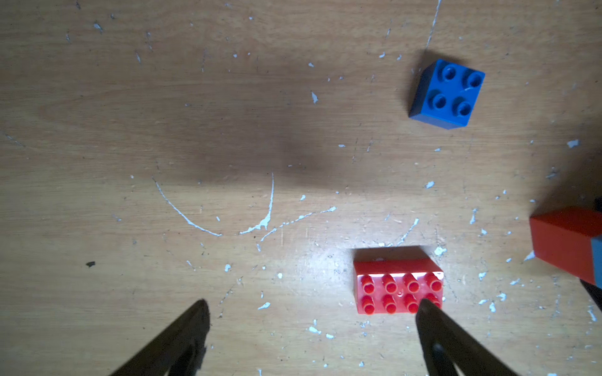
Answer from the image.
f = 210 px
Someone directly behind the camera, looking where it looks, wants to face the red block located at [393, 284]. Should they turn right or left? -> Right.
If I poke the dark blue square lego brick located at [450, 84] on its right side, will it slide toward the centre of the photo? -> Yes.
With col = int(2 * x / width), which index would the red block located at [393, 284] get, column 1 or column 0? -> Column 1.
Viewed upside down, would the red block located at [393, 284] look lower in the photo than the dark blue square lego brick located at [450, 84]? -> No.
